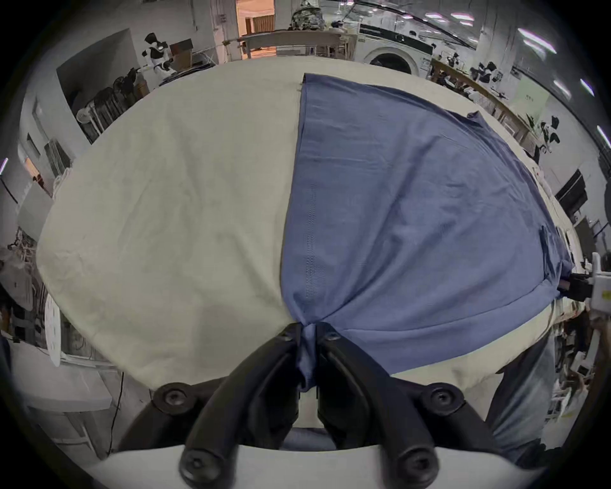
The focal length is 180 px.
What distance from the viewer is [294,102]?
231 millimetres

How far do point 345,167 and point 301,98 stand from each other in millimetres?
181

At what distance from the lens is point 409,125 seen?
0.630 feet

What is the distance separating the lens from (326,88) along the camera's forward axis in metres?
0.253

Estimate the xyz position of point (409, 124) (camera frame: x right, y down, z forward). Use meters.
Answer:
(0.148, -0.173, 0.194)

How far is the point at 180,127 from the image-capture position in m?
0.204

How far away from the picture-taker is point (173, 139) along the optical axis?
0.194 metres

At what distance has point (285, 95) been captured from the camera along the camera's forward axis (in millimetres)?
243

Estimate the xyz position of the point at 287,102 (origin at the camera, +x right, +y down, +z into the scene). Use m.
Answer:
(-0.029, -0.228, 0.231)

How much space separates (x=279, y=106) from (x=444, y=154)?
252mm

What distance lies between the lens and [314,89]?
0.818 ft

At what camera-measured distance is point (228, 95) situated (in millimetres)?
251

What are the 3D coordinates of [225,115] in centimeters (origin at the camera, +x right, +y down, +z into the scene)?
(-12.2, -19.7, 21.3)

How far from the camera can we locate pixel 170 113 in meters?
0.235
